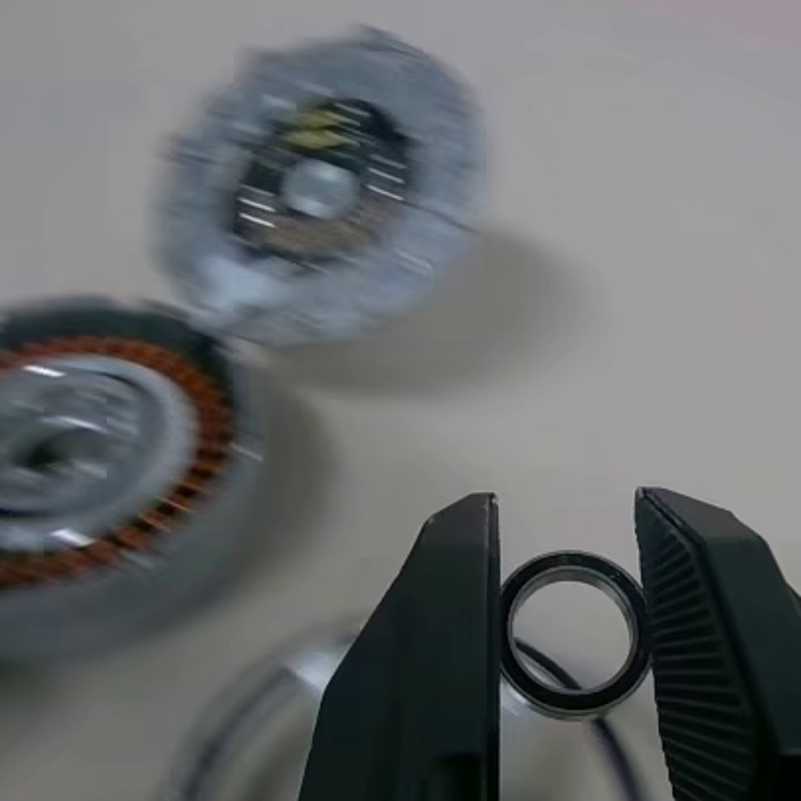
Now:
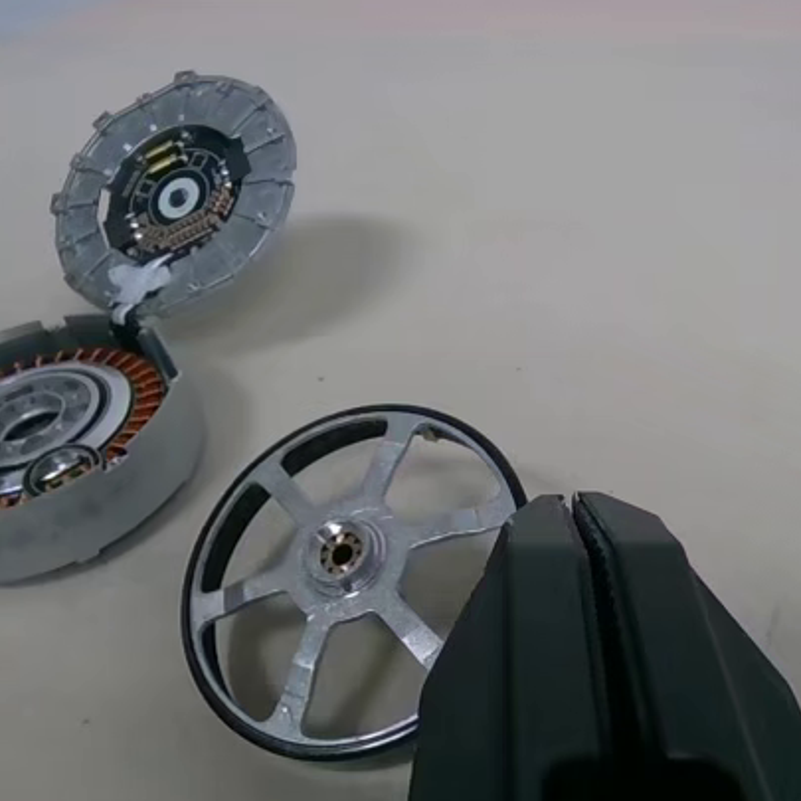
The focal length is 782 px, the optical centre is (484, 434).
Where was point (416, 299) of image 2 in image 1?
[571, 399]
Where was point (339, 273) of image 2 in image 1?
[485, 325]
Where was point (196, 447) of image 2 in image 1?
[252, 531]
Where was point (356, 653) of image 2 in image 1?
out of view
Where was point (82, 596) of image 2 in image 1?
[55, 707]
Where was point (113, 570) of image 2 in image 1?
[104, 683]
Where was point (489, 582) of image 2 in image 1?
on the gripper
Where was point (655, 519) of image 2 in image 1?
on the gripper
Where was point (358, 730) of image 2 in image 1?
out of view
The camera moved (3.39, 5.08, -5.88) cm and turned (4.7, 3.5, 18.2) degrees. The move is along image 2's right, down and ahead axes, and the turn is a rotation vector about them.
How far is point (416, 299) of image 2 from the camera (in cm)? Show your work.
Same point in image 1: (571, 399)
Lens distortion: small
With the camera's turn undone = (571, 399) rotated by (-4.7, -3.5, -18.2) degrees = (518, 444)
Disparity in y = 444 - 299 = 145 px
Pixels from centre = 444 - 434 = 10 px
Depth = (focal length * move down - pixels from centre * move ahead) / disparity = (782 * 5.08 - 10 * (-5.88)) / 145 = (3972.56 - (-58.8)) / 145 = 4031.36 / 145 = 27.8 cm
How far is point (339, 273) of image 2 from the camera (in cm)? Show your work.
Same point in image 1: (485, 325)
Lens distortion: small
With the camera's turn undone = (485, 325) rotated by (-4.7, -3.5, -18.2) degrees = (414, 401)
Disparity in y = 401 - 273 = 128 px
Pixels from centre = 401 - 434 = -33 px
Depth = (focal length * move down - pixels from centre * move ahead) / disparity = (782 * 5.08 - (-33) * (-5.88)) / 128 = (3972.56 - 194.04) / 128 = 3778.52 / 128 = 29.5 cm
